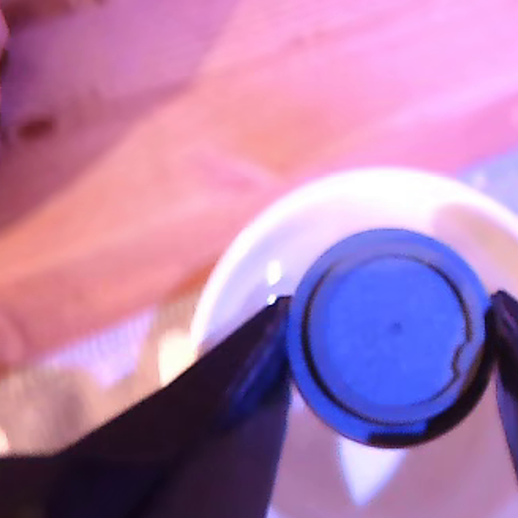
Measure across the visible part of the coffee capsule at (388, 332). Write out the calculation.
Real span ≈ 3.5 cm
Edge pixels: (388, 229), (388, 447)
Span in the image = 447 - 229 = 218 px
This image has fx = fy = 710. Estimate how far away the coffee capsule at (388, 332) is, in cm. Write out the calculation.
Distance = focal length × real span / span in the image = 710 × 3.5 / 218 = 11.4 cm
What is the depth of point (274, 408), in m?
0.109
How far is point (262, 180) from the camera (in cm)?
24.5
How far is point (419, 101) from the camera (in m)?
0.259
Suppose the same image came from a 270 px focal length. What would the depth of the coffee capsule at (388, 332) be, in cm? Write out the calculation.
Distance = focal length × real span / span in the image = 270 × 3.5 / 218 = 4.3 cm
